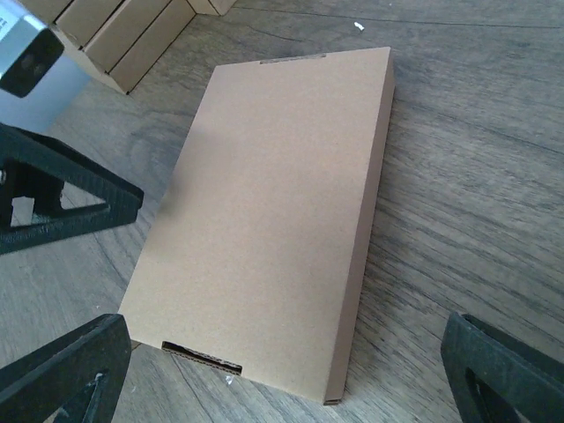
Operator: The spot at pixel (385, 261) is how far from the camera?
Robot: about 18.6cm
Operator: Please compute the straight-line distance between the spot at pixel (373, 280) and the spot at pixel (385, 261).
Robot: about 1.3cm
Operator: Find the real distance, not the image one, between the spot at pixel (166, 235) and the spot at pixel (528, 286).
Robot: about 19.1cm
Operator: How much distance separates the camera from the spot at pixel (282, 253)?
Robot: about 17.6cm
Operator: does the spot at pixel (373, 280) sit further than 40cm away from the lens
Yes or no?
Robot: no
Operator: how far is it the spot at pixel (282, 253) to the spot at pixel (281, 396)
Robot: about 7.6cm
